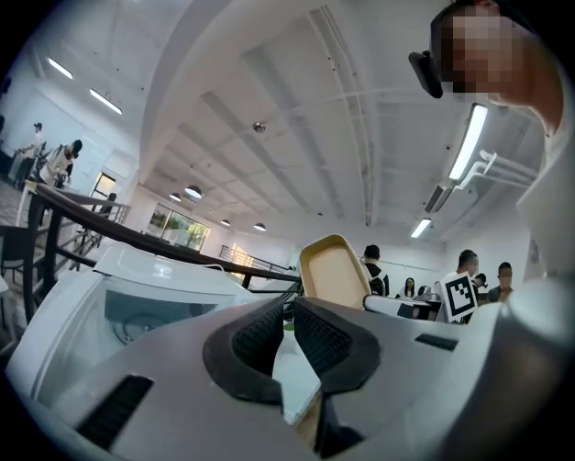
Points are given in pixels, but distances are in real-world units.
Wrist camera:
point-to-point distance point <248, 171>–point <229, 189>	6 ft
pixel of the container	<335, 270>
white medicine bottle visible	false
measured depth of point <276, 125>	8 ft
